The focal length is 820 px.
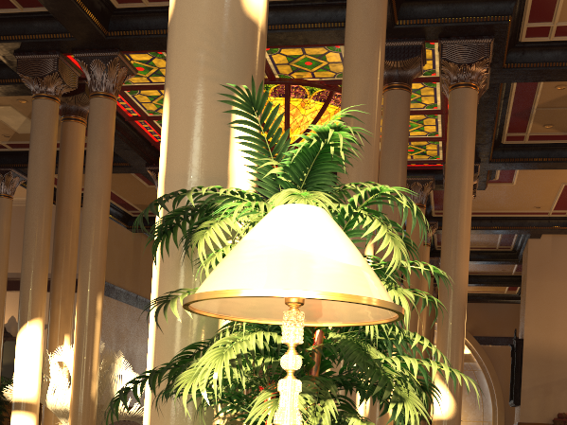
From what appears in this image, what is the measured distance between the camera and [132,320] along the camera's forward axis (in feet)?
72.1

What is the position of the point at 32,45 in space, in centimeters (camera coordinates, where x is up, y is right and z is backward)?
(209, -330, -1163)

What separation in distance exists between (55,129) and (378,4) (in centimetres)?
591

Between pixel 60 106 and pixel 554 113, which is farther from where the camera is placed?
pixel 554 113

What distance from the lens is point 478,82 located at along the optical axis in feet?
35.2

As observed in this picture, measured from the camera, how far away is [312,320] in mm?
1756

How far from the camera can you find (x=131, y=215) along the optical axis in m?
21.6

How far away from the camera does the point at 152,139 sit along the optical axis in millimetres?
15814

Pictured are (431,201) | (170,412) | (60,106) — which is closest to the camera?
(170,412)

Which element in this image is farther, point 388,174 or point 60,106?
point 60,106

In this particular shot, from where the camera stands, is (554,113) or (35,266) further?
(554,113)

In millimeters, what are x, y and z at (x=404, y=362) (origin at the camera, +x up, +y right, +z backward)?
(-403, 336, -2218)

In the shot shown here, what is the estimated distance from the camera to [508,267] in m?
25.7

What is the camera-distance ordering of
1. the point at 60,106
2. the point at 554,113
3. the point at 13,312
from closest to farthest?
the point at 60,106
the point at 554,113
the point at 13,312

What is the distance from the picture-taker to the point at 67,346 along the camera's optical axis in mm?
11858

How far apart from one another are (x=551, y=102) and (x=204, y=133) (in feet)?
37.0

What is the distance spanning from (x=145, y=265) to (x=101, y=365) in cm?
1164

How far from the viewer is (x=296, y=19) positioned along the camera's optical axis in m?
10.8

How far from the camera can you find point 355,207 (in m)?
2.28

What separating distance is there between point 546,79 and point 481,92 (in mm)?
921

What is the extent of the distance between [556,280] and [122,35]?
13100mm

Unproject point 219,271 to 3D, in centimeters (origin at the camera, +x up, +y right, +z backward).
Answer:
(-11, -12, -149)

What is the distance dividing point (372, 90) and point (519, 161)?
855cm
